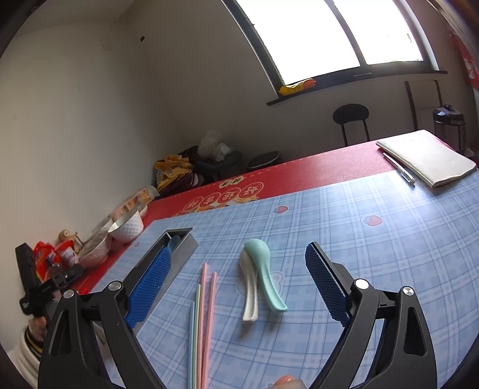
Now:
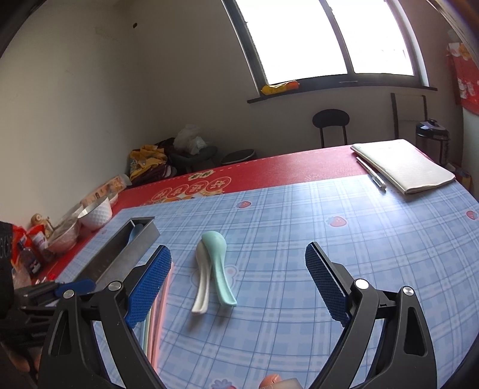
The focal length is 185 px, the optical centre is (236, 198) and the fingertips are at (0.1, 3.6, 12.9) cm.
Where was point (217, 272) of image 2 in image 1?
[264, 279]
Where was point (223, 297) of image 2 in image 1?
[273, 304]
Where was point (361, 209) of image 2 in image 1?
[394, 207]
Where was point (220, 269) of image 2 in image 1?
[266, 276]
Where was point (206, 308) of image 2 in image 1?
[256, 316]
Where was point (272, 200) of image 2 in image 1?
[308, 203]
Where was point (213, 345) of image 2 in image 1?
[265, 351]
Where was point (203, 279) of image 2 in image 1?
[251, 287]
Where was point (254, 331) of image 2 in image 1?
[304, 333]
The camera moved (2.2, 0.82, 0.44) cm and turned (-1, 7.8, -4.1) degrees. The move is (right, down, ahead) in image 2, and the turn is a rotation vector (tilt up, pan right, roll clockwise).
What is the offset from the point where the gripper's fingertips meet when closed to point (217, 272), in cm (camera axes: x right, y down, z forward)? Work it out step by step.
In image 1: (264, 279)
Lens distortion: too large to triangulate
Estimated depth ≈ 21.6 cm
Right of the camera ≈ -2.3 cm
Down from the camera ≈ 9.1 cm
From the fingertips = (right, down, depth) - fingertips = (-2.3, 9.1, 21.6) - (0.1, 3.6, 12.9) = (-2.4, 5.5, 8.7) cm
Between the fingers? no
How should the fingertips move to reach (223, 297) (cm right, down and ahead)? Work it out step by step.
In image 1: (273, 304)
Lens distortion: too large to triangulate
Estimated depth ≈ 17.5 cm
Right of the camera ≈ -1.3 cm
Down from the camera ≈ 10.4 cm
From the fingertips = (right, down, depth) - fingertips = (-1.3, 10.4, 17.5) - (0.1, 3.6, 12.9) = (-1.4, 6.8, 4.6) cm
Between the fingers? no
